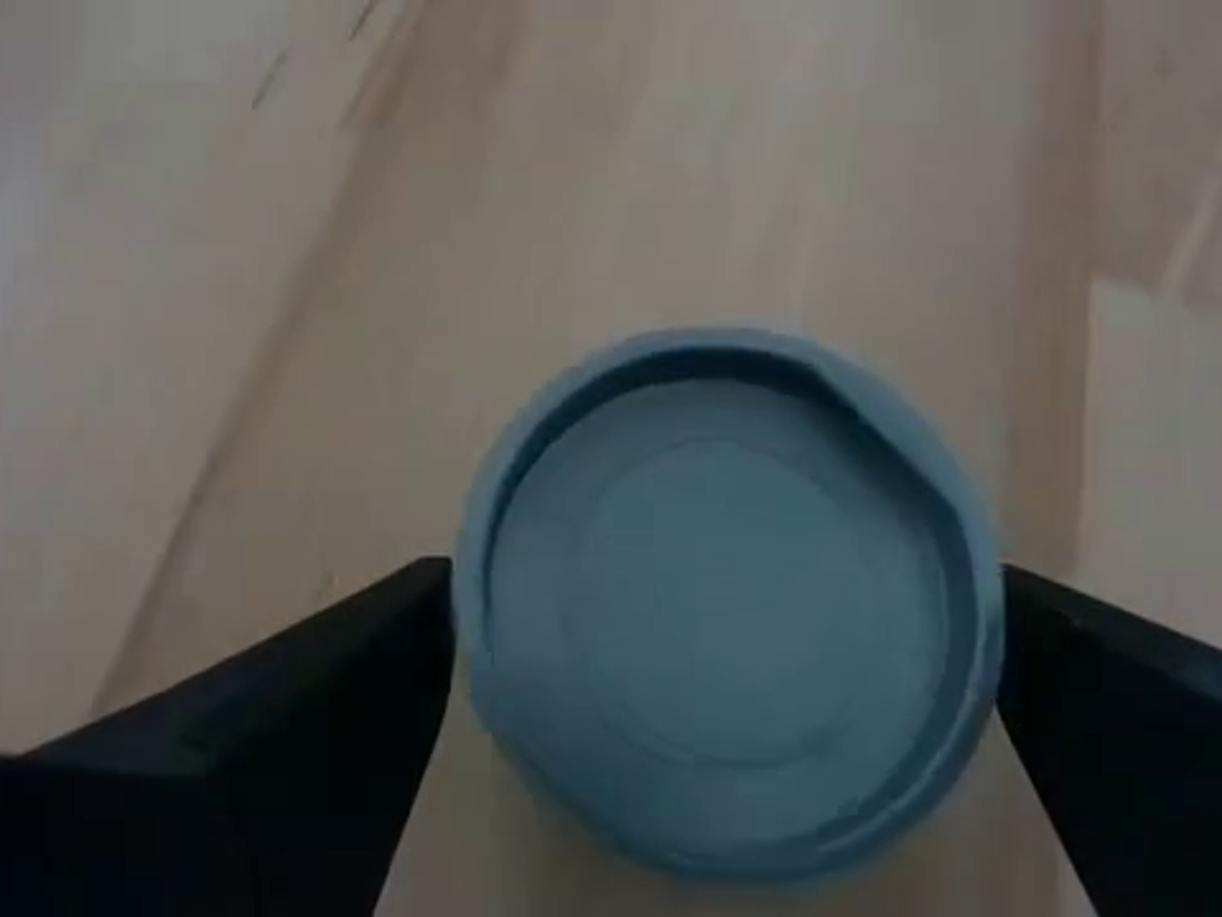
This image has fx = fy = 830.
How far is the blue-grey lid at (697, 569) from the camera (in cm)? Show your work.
Physical size ≈ 6.7 cm
Endpoints: (531, 403), (932, 804)
Apparent size = √((932 − 531)² + (804 − 403)²) = 567 px
Depth = focal length × physical size / apparent size = 830 × 6.7 / 567 = 9.8 cm
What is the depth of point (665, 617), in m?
0.101
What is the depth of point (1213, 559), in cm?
14.1
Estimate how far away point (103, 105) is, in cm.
14.7
